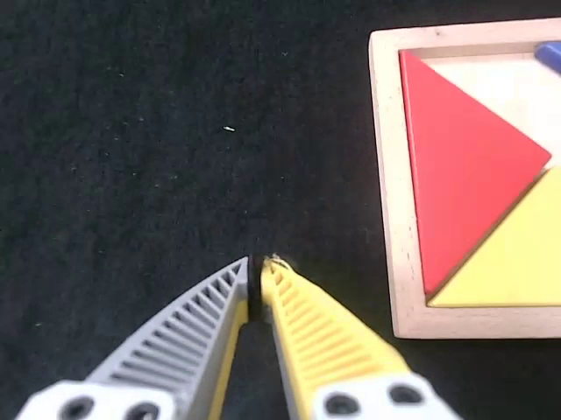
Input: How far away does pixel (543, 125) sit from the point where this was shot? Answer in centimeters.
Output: It's roughly 14.8 centimeters from the lens.
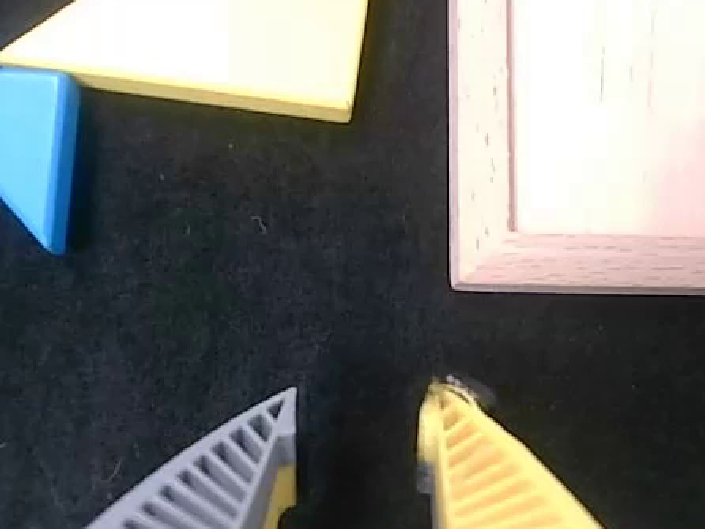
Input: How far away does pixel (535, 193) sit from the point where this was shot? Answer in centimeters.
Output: It's roughly 14.0 centimeters from the lens.
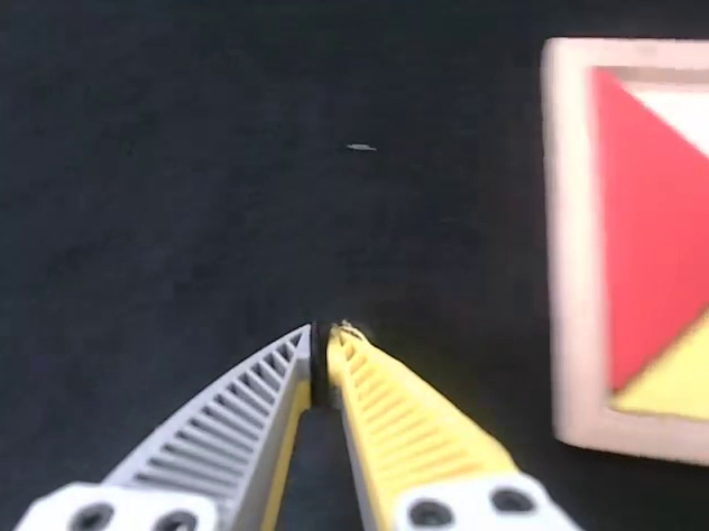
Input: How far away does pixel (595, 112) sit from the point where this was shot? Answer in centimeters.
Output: It's roughly 15.3 centimeters from the lens.
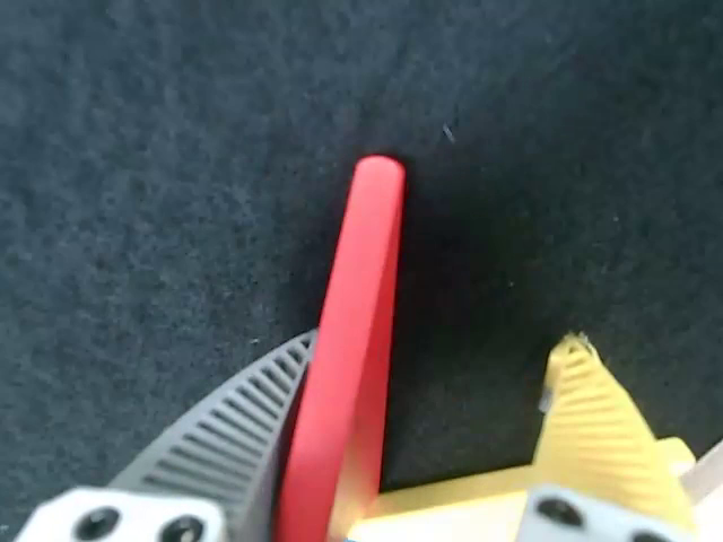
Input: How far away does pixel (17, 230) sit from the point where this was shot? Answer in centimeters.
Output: It's roughly 8.5 centimeters from the lens.
